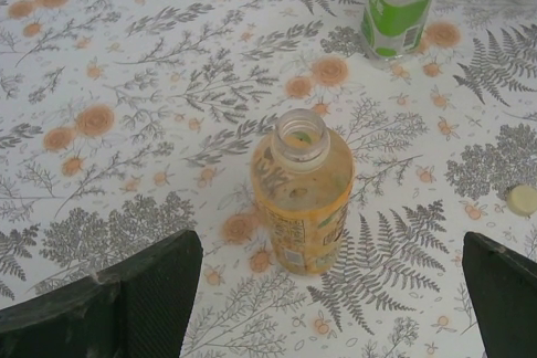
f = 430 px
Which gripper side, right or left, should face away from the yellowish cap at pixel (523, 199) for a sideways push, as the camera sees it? left
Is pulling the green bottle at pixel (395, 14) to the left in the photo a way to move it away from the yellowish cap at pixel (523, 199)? yes
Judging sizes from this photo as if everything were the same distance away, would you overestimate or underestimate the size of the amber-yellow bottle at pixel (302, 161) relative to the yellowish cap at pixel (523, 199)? overestimate
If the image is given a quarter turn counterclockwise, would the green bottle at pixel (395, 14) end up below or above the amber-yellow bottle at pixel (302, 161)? above
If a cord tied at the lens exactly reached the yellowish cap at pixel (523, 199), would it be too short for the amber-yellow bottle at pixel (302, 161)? no
